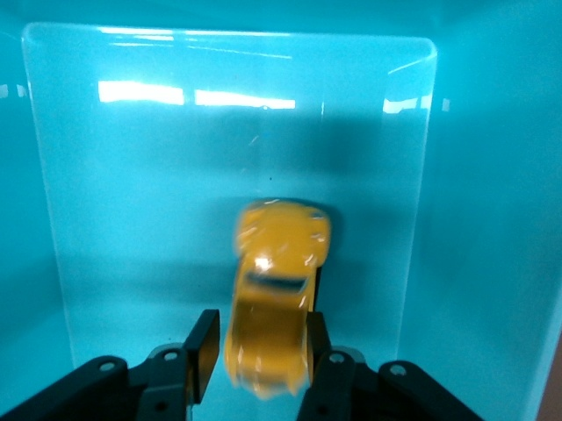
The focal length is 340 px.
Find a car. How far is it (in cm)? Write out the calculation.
Location: (282, 234)
Endpoints: (233, 293), (313, 305)
Apparent size = sqrt((313 - 233)^2 + (305 - 293)^2) = 81 px
Real size: about 3.9 cm
Depth = focal length * real size / apparent size = 340 * 3.9 / 81 = 16.4 cm
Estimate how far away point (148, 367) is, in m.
0.114
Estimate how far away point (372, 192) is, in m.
0.201
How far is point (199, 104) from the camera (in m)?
0.188
